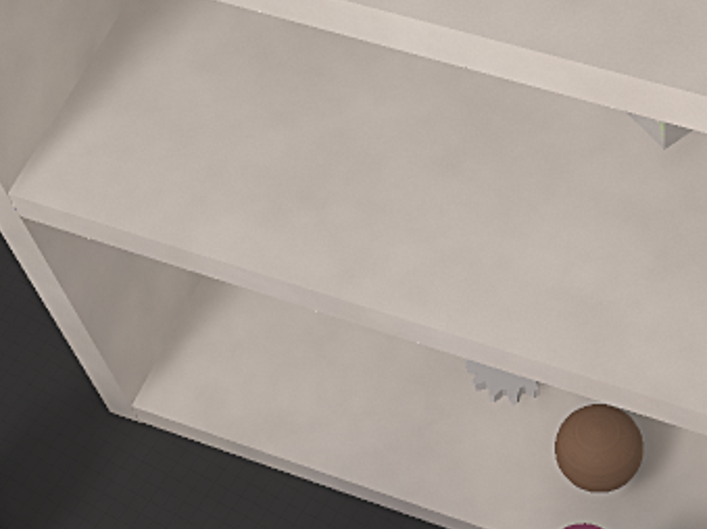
How much distance separates the camera from the spot at pixel (209, 350)? Answer in m. A rough figure will do. Digits only. -> 0.96
How far would I have to move to get from the ball at (599, 448) to the spot at pixel (209, 350) in a straight line? Answer in m. A rough figure will do. Digits only. -> 0.22
How far is the spot at pixel (201, 261) away from the spot at pixel (632, 119)? Answer in m. A rough figure will do. Digits only. -> 0.19
